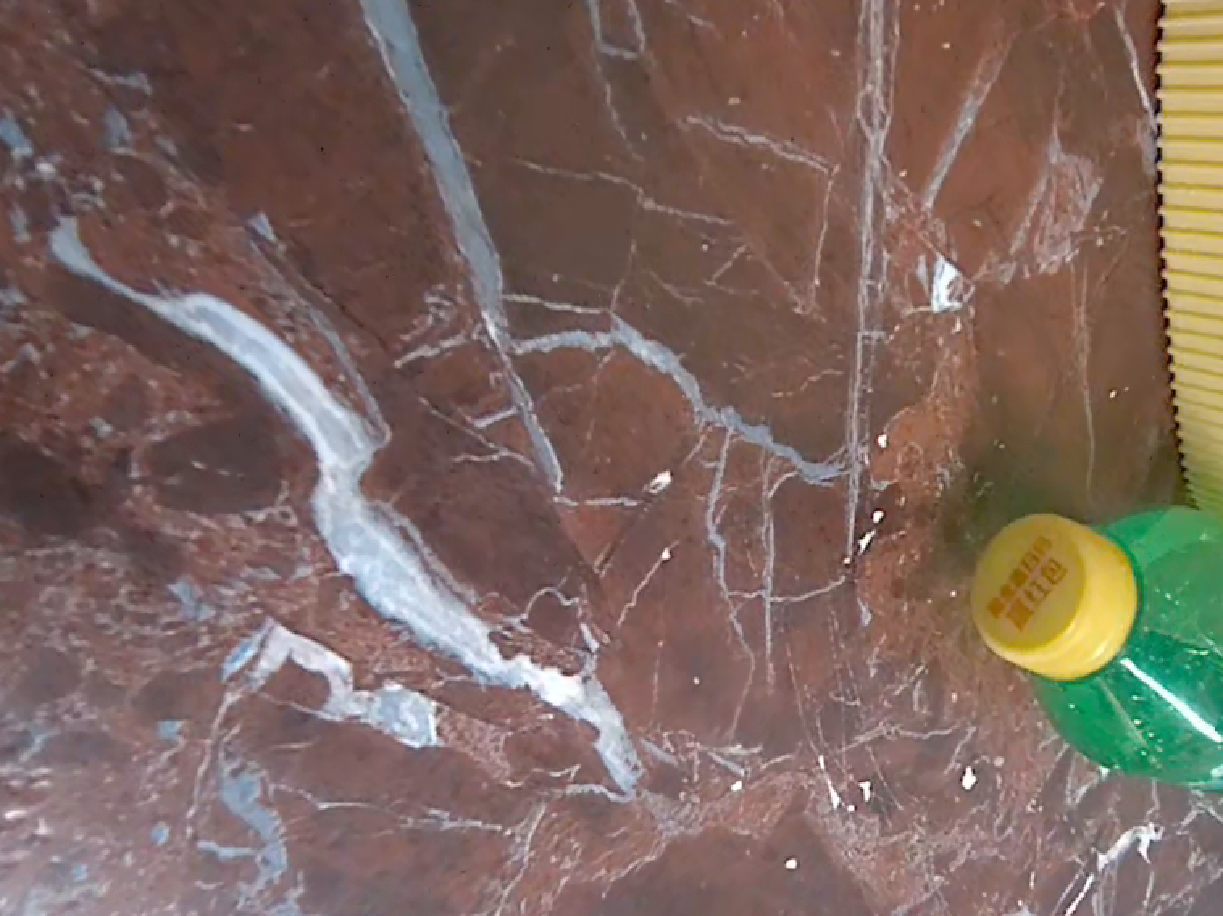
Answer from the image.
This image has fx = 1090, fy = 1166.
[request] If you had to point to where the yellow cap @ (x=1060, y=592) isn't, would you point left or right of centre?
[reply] Left.
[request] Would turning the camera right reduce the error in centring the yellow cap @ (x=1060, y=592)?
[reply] Yes.
